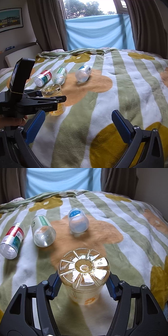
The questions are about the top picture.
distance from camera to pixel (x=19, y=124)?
Roughly 11.3 centimeters.
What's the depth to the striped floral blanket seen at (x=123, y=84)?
The depth is 29.1 centimeters.
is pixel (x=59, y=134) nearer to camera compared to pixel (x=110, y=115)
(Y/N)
Y.
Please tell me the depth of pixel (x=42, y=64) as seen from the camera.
Pixel (x=42, y=64) sits about 68.2 centimeters away.
